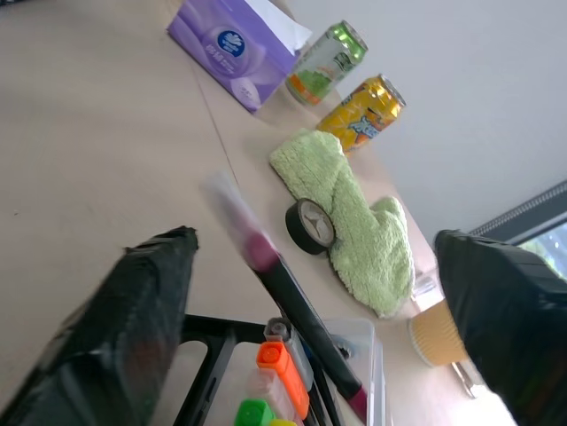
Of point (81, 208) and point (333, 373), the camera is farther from point (81, 208).
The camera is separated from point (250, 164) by 32 centimeters.
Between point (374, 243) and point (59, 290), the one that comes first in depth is point (59, 290).
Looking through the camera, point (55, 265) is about 16 centimeters away.
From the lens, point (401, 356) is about 31 centimeters away.
